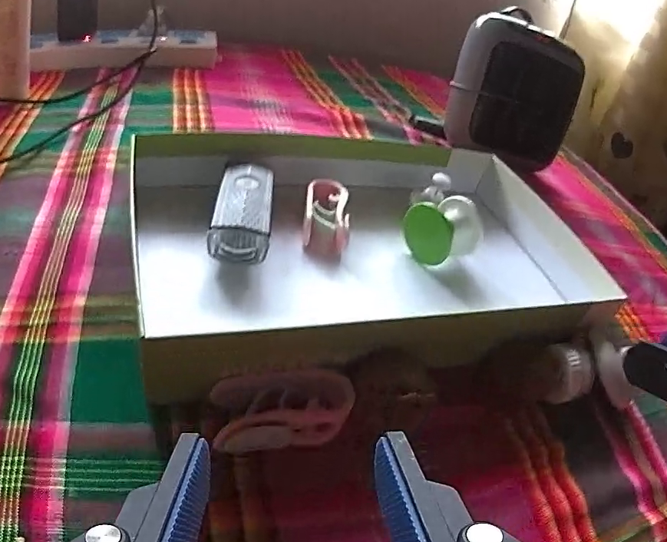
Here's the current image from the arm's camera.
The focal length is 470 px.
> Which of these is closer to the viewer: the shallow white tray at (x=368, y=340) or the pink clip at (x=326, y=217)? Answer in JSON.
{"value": "shallow white tray"}
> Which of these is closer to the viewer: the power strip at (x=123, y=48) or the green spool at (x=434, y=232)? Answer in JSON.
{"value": "green spool"}
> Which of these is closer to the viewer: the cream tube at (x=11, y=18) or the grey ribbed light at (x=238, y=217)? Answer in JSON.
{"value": "grey ribbed light"}
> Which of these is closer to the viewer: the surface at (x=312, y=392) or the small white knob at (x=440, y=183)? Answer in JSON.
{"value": "surface at (x=312, y=392)"}
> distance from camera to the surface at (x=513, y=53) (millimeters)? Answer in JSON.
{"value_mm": 341}
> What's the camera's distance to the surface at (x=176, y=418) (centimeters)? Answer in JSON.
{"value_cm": 15.0}
